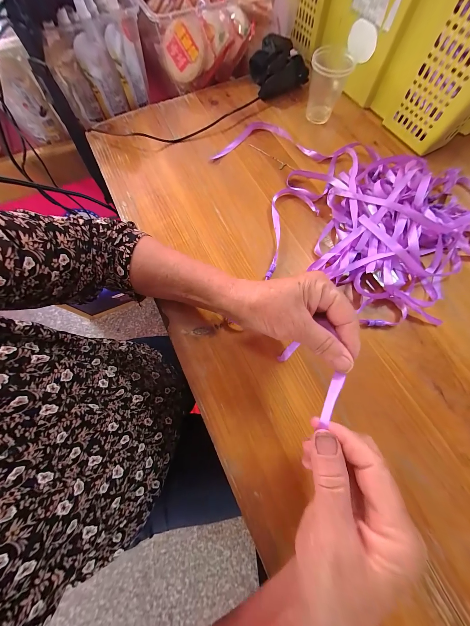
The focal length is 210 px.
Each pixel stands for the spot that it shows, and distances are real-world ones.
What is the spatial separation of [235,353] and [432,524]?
260 mm

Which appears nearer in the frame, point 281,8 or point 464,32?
point 464,32

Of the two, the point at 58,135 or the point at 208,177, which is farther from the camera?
the point at 58,135

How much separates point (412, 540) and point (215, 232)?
35.0 centimetres

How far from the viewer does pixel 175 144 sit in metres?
0.381

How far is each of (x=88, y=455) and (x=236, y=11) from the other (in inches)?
30.00

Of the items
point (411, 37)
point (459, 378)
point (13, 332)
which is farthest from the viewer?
point (411, 37)

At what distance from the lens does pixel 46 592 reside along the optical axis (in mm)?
171

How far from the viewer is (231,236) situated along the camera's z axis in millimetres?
321

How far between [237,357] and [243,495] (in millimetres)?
145

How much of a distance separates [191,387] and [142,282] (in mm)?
138

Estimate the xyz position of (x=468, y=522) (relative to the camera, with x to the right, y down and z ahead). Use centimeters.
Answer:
(23.3, 20.9, 21.1)

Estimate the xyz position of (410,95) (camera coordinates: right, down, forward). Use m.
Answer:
(0.285, -0.354, 0.344)

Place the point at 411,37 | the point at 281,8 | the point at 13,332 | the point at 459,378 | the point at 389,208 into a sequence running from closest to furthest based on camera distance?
the point at 13,332
the point at 459,378
the point at 389,208
the point at 411,37
the point at 281,8

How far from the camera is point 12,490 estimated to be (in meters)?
0.163

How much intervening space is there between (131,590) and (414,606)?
104.7cm

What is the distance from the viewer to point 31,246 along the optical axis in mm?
194

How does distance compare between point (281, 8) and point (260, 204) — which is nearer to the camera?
point (260, 204)

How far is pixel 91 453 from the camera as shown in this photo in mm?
238

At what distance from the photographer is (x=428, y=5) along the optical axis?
28.9 centimetres

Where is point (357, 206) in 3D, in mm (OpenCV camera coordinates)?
(180, -156, 310)

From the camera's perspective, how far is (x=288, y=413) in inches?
9.59

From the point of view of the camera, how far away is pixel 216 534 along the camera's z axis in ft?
2.662
